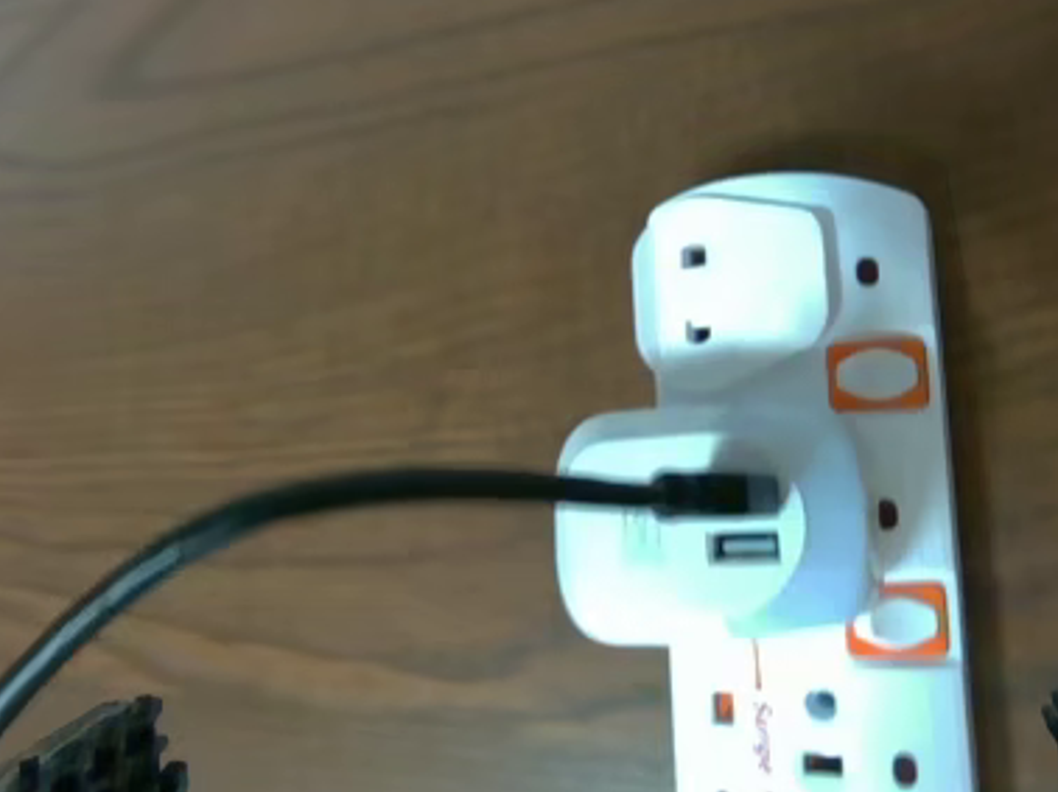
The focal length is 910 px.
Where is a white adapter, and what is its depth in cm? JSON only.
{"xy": [785, 270], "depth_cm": 20.5}
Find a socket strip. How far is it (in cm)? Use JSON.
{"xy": [827, 790], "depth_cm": 19.8}
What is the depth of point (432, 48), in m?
0.297
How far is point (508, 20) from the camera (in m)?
0.284
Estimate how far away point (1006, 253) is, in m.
0.214
